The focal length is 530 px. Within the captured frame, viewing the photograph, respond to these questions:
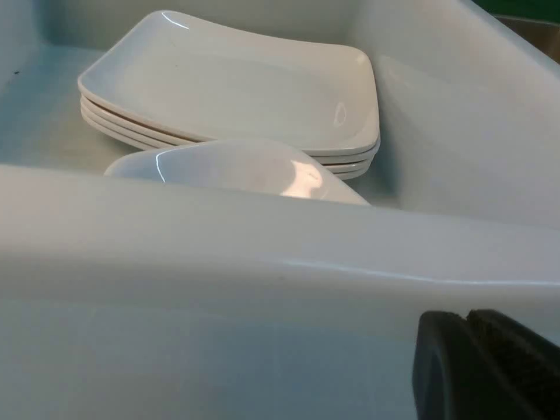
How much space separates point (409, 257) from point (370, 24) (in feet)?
1.47

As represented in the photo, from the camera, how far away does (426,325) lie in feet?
0.37

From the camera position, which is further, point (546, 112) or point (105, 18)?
point (105, 18)

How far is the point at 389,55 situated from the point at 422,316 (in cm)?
39.7

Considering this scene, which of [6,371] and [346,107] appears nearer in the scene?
[6,371]

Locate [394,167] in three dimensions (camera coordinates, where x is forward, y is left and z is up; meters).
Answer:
(0.432, -0.093, 0.034)

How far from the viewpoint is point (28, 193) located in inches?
4.88

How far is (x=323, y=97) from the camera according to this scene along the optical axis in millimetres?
459

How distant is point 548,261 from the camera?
14.2 centimetres

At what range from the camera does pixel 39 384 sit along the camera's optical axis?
235mm

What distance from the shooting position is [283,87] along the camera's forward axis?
46.6 cm

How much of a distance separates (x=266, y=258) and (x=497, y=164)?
0.22m

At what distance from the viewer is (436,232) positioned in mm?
142

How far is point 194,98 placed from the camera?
420mm

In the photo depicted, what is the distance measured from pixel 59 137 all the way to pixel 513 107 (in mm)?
323

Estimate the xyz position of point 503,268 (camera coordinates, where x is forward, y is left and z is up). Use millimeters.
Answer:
(136, -56, -15)

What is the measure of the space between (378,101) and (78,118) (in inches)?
10.35

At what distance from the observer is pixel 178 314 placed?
0.413ft

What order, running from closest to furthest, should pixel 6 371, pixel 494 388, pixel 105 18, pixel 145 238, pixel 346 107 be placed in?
1. pixel 494 388
2. pixel 145 238
3. pixel 6 371
4. pixel 346 107
5. pixel 105 18

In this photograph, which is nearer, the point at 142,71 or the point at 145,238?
the point at 145,238

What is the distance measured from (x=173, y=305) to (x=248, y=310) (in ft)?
0.06

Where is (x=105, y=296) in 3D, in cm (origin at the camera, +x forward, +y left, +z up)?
(12.1, 4.1, -2.0)

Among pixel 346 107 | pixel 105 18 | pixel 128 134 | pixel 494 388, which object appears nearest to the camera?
pixel 494 388
